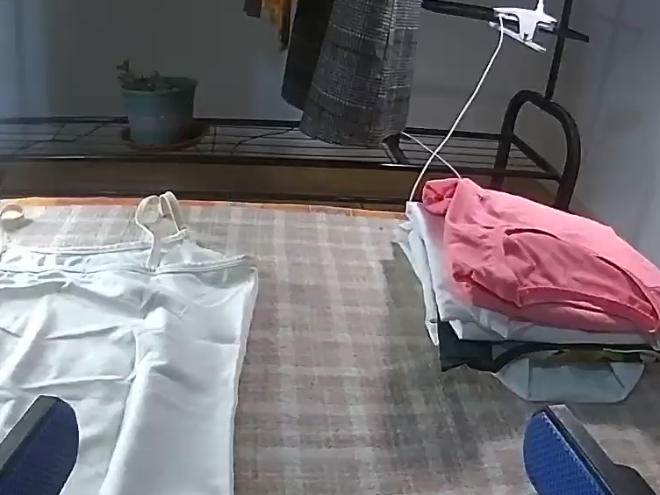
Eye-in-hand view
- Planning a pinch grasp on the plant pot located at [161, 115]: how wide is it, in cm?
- 13.6 cm
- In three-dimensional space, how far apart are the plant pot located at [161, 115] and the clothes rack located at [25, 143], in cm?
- 33.6 cm
